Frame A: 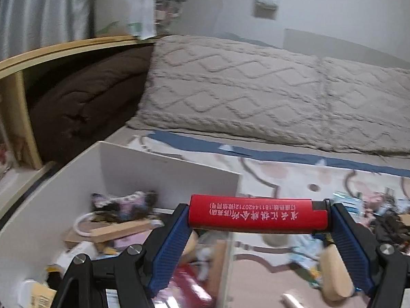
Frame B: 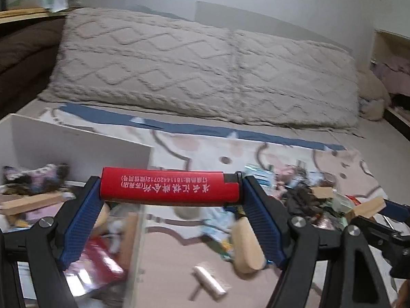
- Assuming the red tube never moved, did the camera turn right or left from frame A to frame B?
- right
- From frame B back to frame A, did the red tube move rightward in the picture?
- yes
